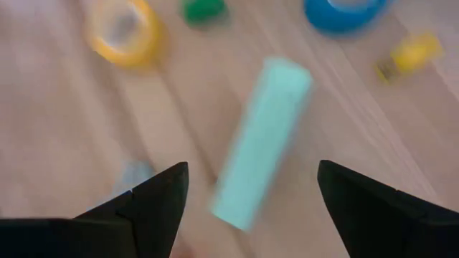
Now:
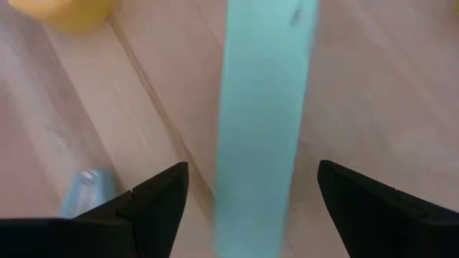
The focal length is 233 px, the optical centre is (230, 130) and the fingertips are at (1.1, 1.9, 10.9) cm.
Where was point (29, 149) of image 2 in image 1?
[94, 146]
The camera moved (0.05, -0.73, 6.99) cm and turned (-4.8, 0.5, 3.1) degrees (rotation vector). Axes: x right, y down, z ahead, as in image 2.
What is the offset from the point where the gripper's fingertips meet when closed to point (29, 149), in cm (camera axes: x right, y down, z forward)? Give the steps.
Same point in image 1: (94, 146)
Lens distortion: small
Without the rotation = (94, 146) rotated by (4.8, -0.5, -3.1) degrees = (92, 134)
Parallax in x = 92 - 29 = 63 px
Pixels from centre = 92 - 230 = -138 px
Depth = (focal length * move right - pixels from centre * move ahead) / parallax = (233 * 0.05 - (-138) * 6.99) / 63 = (11.65 - (-964.62)) / 63 = 976.27 / 63 = 15.5 cm
Right of the camera ≈ -13.6 cm
Down from the camera ≈ 1.3 cm
Offset = (right, down, depth) - fingertips = (-13.6, 1.3, 15.5) - (1.1, 1.9, 10.9) = (-14.7, -0.6, 4.6) cm
Between the fingers? no
